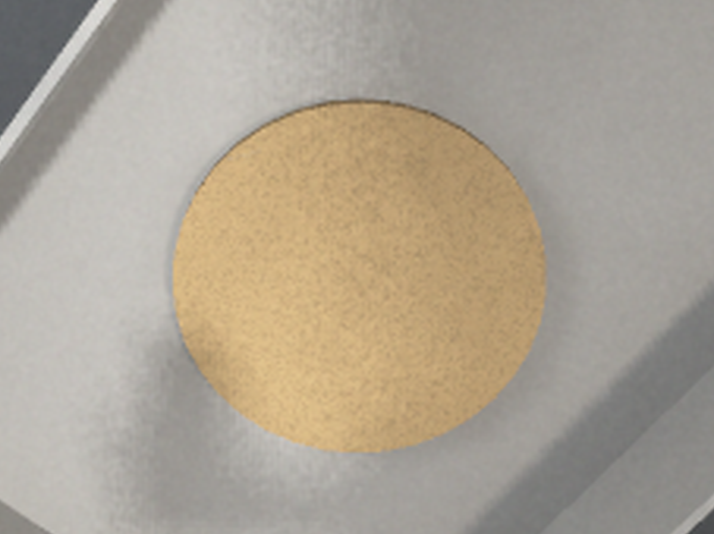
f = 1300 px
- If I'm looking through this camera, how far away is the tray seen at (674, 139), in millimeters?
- 292 millimeters.
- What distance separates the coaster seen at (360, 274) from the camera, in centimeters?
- That's 30 centimeters.
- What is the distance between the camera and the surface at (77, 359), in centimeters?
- 31 centimeters or so.
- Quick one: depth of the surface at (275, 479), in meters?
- Approximately 0.32 meters.
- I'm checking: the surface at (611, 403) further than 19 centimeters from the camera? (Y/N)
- Y
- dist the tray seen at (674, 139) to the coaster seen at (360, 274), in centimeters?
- Somewhere around 8 centimeters.
